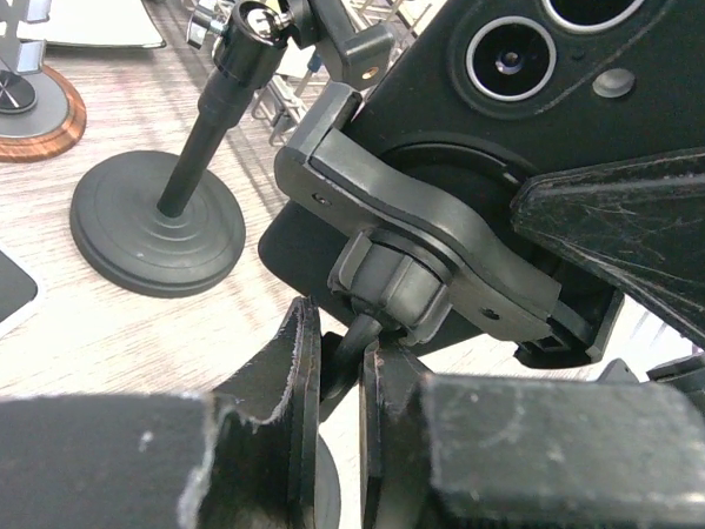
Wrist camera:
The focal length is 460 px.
The surface at [466, 38] and the surface at [489, 229] sit about four centimetres from each other.
In this photo, of the surface at [111, 317] and the surface at [466, 38], the one closer to the camera is the surface at [466, 38].
Checking the surface at [185, 199] against the surface at [687, 108], the one with less depth is the surface at [687, 108].
The distance from the surface at [426, 142] to the surface at [696, 128] is five centimetres.
Of the surface at [696, 128] and the surface at [426, 142], the one nearer the lens is the surface at [696, 128].
From the viewpoint of this photo, the surface at [489, 229] is eleven centimetres away.
